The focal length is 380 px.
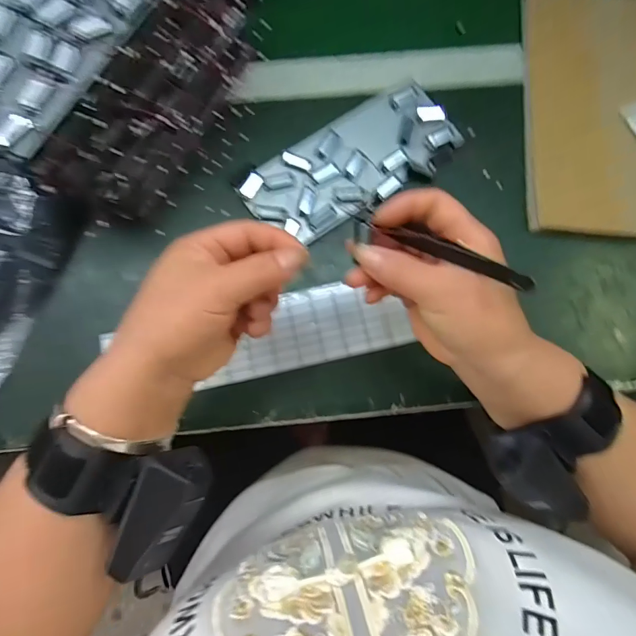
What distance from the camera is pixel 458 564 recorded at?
196mm

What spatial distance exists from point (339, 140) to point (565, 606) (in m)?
0.348

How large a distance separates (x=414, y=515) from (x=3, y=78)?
37.2 centimetres

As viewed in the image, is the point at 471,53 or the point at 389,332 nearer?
the point at 389,332

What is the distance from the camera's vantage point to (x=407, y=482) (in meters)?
0.323

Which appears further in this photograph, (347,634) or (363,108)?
(363,108)

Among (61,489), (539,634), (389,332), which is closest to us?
(539,634)

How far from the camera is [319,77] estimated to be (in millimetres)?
380

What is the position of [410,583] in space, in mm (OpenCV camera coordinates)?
(46, 132, 191)

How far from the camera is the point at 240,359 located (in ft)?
1.022

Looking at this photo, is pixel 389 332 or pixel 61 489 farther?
pixel 389 332

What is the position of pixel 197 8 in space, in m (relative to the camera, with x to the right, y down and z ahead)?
(-0.087, -0.224, 0.278)

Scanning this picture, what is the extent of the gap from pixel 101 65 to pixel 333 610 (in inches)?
13.49

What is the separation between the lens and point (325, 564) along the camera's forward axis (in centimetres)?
20.9

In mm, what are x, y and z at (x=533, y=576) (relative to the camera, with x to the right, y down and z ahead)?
(104, 124, 185)

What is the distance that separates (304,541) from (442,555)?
81 millimetres

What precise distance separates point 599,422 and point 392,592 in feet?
0.496

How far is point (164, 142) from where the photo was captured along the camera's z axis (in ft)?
1.061

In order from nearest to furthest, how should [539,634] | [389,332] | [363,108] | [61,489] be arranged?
[539,634] < [61,489] < [389,332] < [363,108]

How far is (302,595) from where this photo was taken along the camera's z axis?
0.195m

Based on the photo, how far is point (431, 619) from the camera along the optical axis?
17.4 centimetres

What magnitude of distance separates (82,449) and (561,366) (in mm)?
268

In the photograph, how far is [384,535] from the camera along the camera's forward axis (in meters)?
0.221
